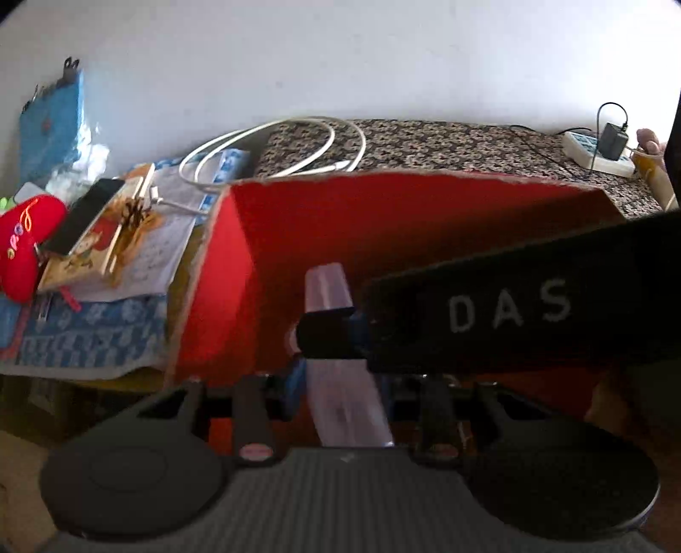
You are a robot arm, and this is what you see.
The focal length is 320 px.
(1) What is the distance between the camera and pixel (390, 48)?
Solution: 0.418m.
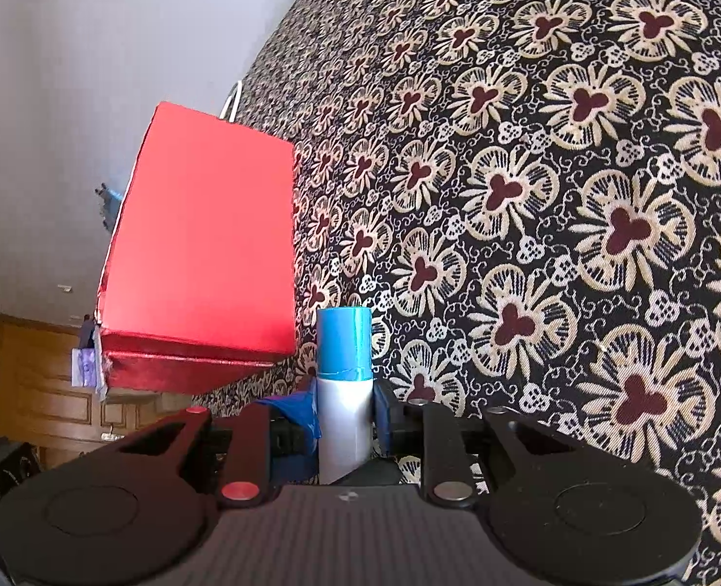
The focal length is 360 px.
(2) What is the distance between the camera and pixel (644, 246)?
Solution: 0.080m.
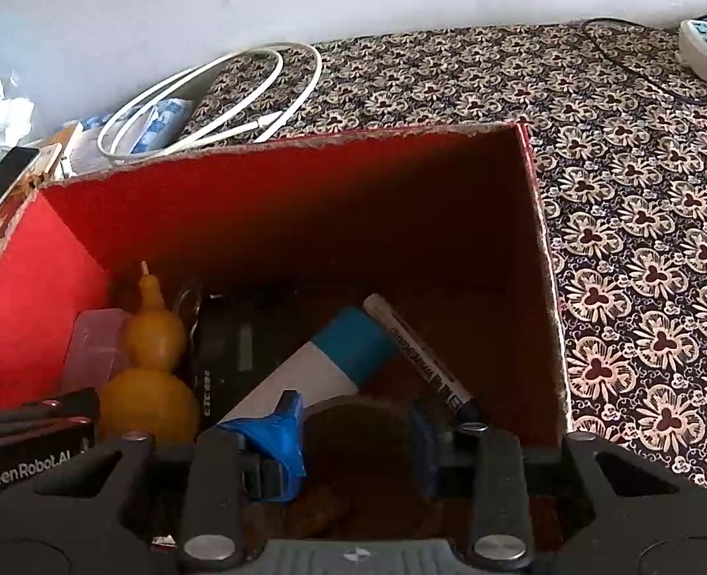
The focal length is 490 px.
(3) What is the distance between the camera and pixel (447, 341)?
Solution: 0.278m.
